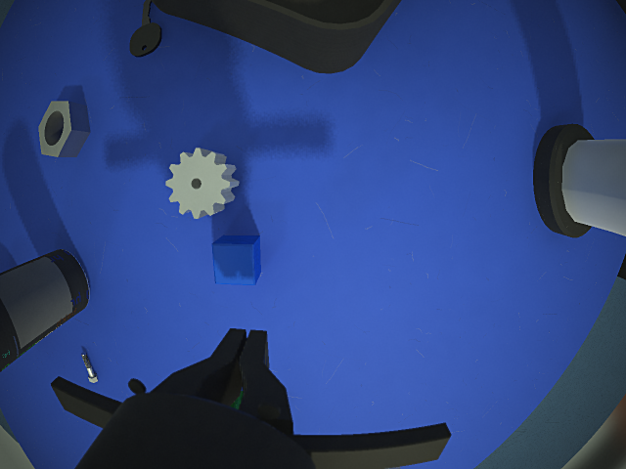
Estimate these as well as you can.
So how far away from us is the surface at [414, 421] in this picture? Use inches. 7.8 inches.
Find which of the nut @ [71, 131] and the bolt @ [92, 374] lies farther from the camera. The bolt.
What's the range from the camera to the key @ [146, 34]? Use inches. 4.9 inches.
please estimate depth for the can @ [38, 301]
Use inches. 4.2 inches.
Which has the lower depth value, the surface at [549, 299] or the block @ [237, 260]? The block @ [237, 260].
